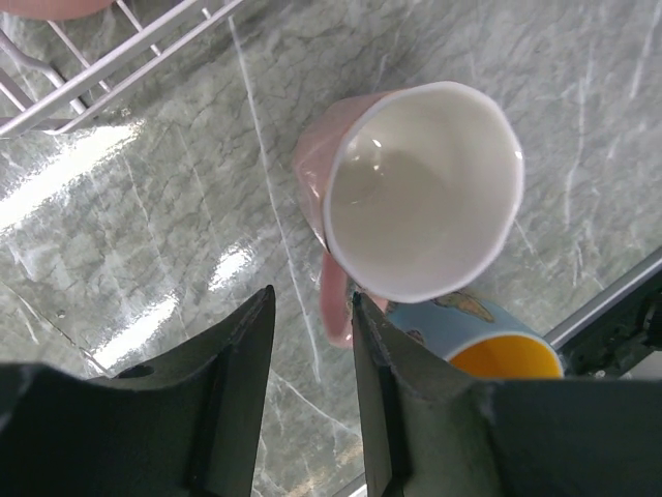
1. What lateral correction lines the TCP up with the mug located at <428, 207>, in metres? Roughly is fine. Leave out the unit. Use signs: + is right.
0.05
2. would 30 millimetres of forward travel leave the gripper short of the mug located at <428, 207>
Yep
